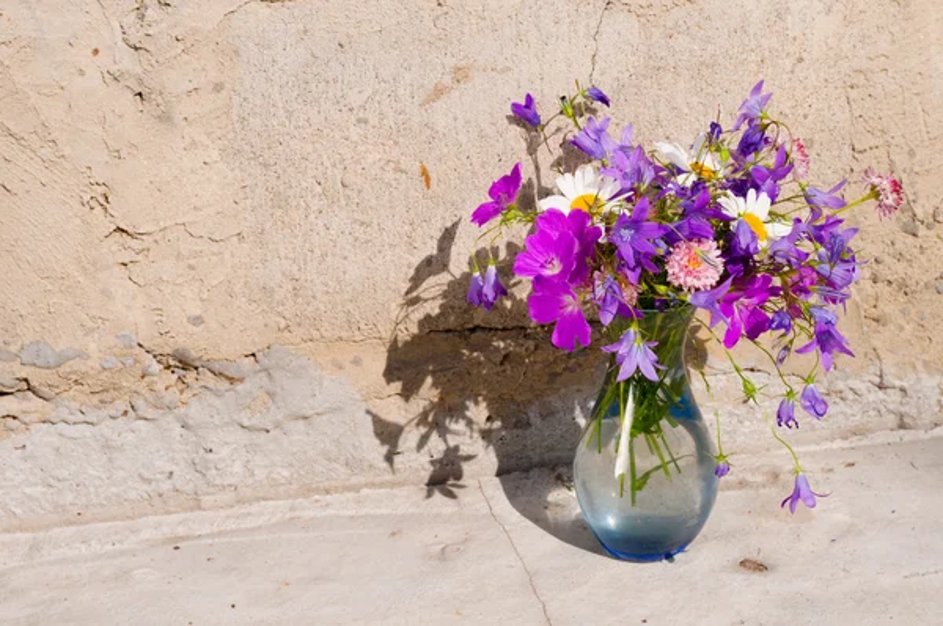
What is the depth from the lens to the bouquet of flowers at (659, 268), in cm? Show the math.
Edges: (473, 211), (895, 211)
True size across the view ≈ 26.5 cm
Apparent size = 895 - 473 = 422 px
Focal length ≈ 2460 px
Distance = focal length × true size / apparent size = 2460 × 26.5 / 422 = 154.5 cm
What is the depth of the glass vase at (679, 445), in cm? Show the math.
Edges: (648, 320), (690, 543)
True size across the view ≈ 14.8 cm
Apparent size = √((690 - 648)² + (543 - 320)²) = 227 px
Distance = focal length × true size / apparent size = 2460 × 14.8 / 227 = 160.4 cm
